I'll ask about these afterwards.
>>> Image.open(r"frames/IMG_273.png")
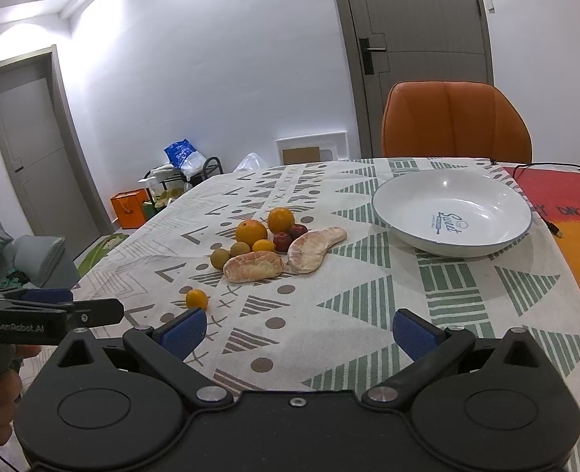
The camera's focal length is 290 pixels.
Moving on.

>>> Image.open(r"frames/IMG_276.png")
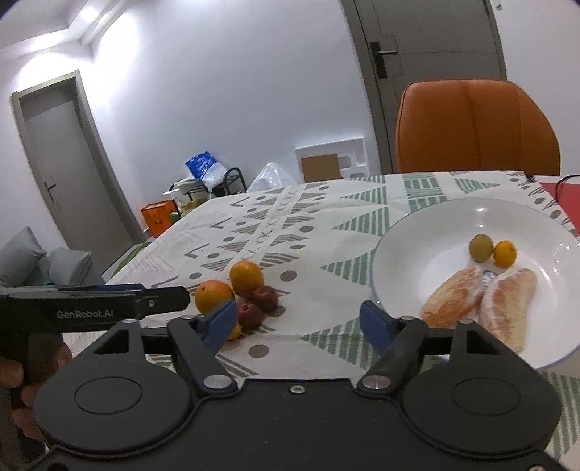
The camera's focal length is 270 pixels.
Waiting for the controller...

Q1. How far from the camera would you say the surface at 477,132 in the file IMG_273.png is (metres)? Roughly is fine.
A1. Approximately 0.70 m

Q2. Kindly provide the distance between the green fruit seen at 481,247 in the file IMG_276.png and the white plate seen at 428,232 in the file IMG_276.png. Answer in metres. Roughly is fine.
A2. Approximately 0.06 m

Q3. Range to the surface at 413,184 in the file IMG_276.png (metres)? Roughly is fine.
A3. Approximately 0.40 m

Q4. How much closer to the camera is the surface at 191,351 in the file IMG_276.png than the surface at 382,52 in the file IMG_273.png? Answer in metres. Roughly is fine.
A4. 1.31 m

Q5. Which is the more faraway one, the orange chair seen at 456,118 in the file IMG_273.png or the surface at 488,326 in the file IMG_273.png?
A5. The orange chair seen at 456,118 in the file IMG_273.png

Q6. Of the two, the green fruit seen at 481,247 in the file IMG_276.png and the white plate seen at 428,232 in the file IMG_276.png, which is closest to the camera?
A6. The green fruit

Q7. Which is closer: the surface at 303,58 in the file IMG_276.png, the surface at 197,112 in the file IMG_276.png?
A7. The surface at 303,58 in the file IMG_276.png

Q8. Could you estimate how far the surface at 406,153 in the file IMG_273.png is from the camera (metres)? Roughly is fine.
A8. Approximately 0.72 m

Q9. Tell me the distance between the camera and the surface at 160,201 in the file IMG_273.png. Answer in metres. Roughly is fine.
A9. Approximately 2.15 m

